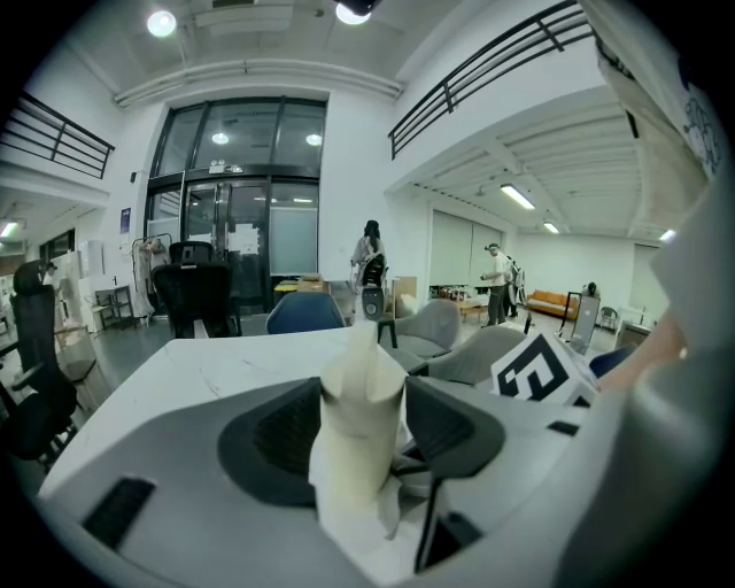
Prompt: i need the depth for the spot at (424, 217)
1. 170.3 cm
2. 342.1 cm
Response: 2

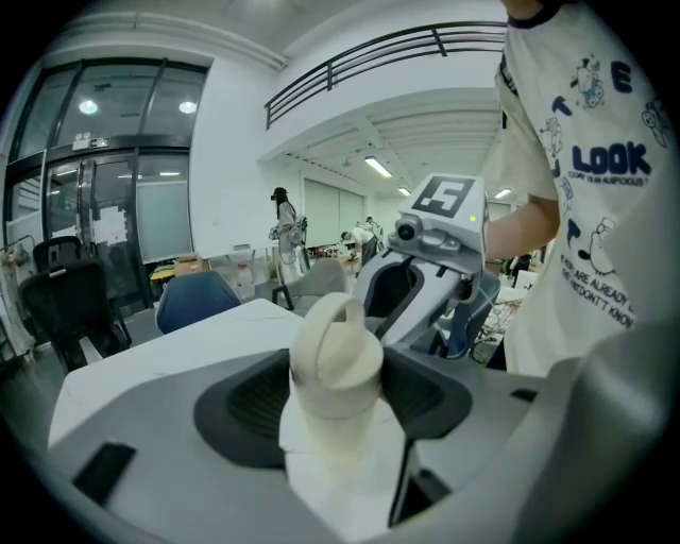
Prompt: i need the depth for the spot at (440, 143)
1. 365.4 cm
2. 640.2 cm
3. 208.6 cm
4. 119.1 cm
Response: 3

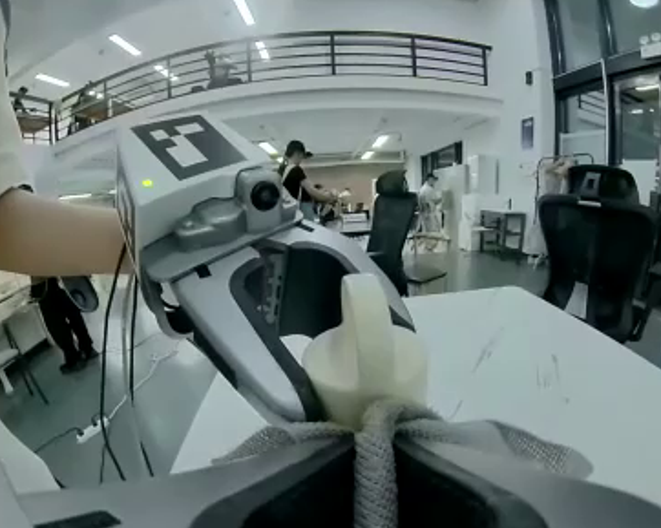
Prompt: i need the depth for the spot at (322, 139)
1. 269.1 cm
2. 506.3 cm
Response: 2

